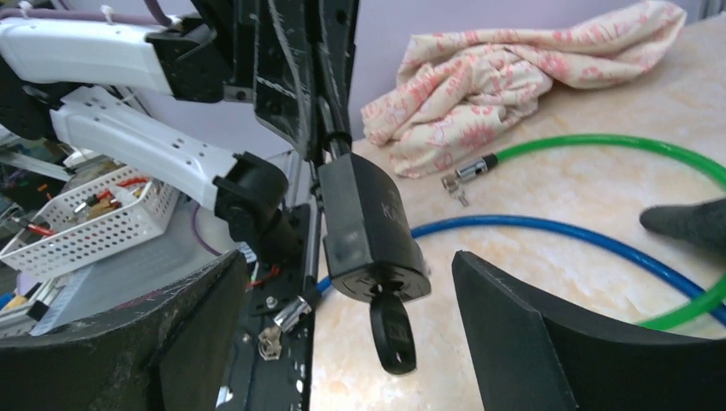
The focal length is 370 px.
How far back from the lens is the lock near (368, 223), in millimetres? Approx. 129 mm.
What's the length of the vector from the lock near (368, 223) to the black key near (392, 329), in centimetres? Approx. 3.7 cm.
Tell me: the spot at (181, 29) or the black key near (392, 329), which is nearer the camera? The black key near (392, 329).
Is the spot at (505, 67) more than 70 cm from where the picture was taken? No.
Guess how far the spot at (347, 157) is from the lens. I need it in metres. Approx. 0.147 m.
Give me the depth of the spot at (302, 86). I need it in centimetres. Approx. 17.3 cm.
